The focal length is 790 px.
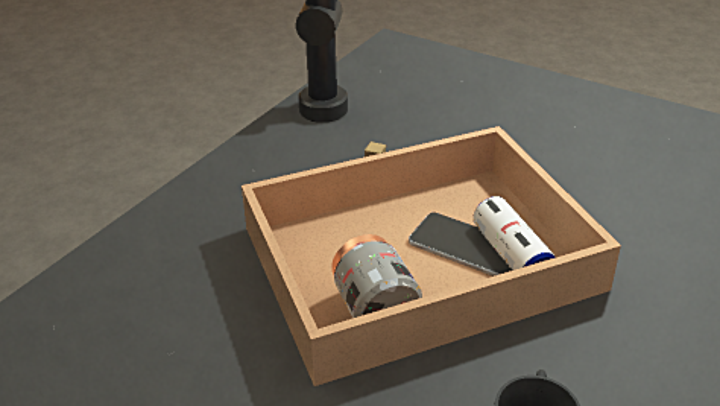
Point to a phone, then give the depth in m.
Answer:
[457, 244], 1.071 m

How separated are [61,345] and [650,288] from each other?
2.398 feet

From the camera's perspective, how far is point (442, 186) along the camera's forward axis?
1.190m

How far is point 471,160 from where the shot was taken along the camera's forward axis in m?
1.191

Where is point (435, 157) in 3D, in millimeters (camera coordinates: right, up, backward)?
(112, 67, -1161)

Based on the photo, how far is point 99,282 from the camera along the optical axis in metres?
1.040

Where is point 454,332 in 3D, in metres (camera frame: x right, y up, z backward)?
(0.113, -0.152, -0.938)

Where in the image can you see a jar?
(372, 275)

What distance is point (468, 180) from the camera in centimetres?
120.1

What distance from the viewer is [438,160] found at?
45.92 inches

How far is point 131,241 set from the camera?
110.4 cm

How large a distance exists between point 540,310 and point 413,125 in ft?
1.520

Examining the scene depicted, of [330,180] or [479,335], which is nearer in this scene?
[479,335]

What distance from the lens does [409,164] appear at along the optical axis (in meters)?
1.151

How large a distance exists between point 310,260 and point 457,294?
0.784 ft

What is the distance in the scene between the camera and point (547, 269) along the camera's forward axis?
0.938m

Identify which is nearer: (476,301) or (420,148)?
(476,301)

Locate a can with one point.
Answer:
[509,234]

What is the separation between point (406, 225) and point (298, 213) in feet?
0.505
